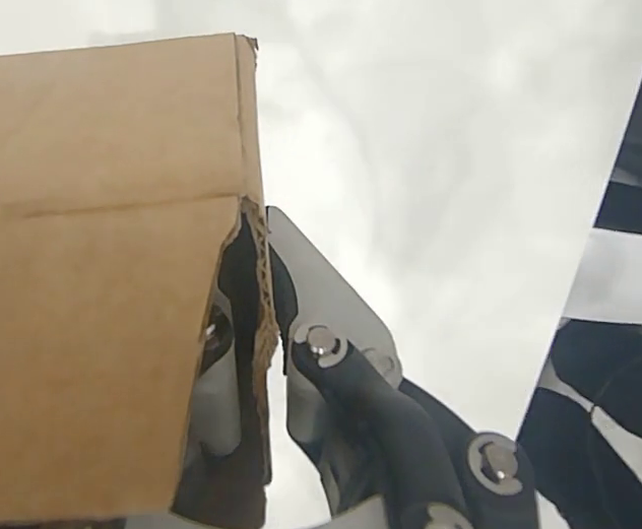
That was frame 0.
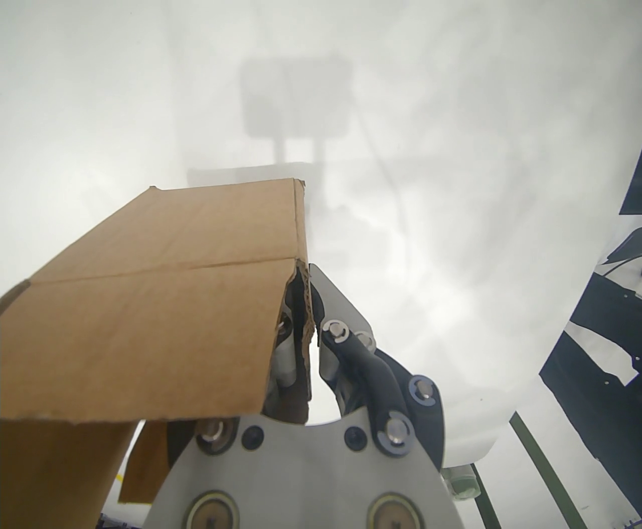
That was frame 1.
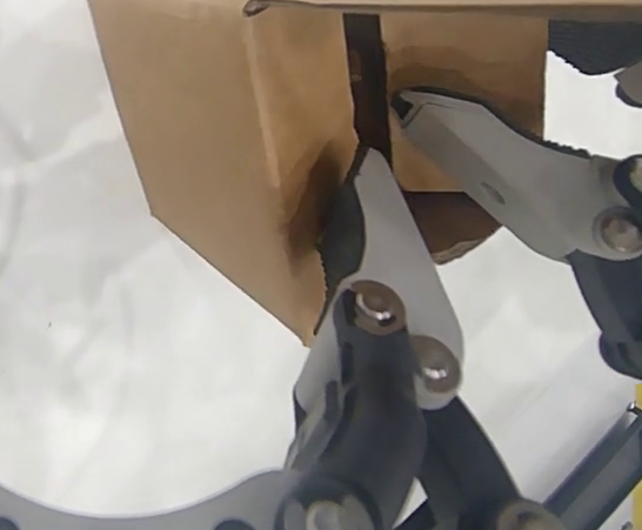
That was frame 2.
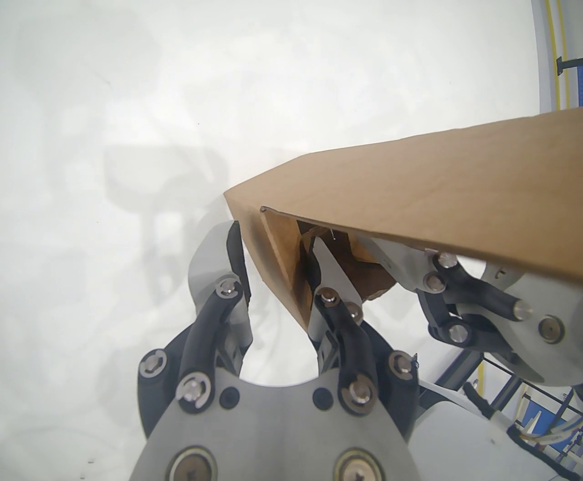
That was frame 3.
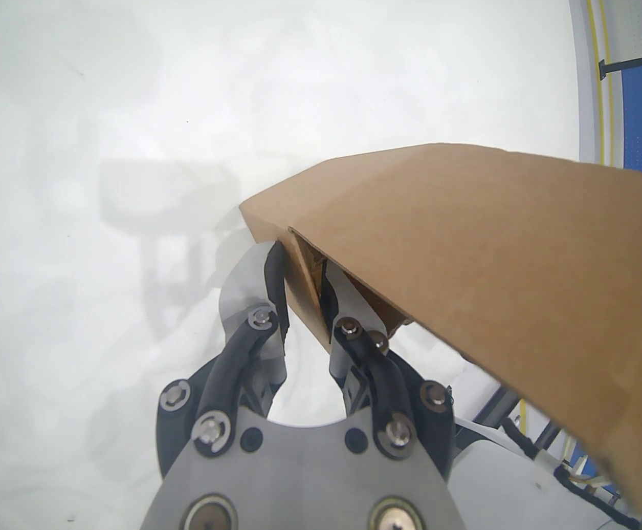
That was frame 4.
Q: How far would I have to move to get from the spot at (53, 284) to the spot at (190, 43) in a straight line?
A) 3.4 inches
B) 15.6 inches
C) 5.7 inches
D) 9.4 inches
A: C
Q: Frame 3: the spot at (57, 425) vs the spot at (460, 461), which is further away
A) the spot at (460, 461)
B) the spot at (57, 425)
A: A
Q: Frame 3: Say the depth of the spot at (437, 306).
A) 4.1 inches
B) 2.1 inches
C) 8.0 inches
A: A
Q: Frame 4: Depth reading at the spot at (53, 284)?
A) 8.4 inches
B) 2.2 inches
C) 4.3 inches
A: C
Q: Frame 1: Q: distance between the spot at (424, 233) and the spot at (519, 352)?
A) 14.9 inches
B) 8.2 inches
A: B
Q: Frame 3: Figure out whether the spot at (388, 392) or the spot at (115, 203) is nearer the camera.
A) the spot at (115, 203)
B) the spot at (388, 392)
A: B
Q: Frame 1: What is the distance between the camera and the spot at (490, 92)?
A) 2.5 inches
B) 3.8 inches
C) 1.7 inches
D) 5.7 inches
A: D
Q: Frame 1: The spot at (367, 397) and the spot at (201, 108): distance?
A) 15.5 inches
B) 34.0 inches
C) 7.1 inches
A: C
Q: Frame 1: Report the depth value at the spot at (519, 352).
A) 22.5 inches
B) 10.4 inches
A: B
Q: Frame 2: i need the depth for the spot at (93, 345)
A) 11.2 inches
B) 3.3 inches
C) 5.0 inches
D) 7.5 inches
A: D
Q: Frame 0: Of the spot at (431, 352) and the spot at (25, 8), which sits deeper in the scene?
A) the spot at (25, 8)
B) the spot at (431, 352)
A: B
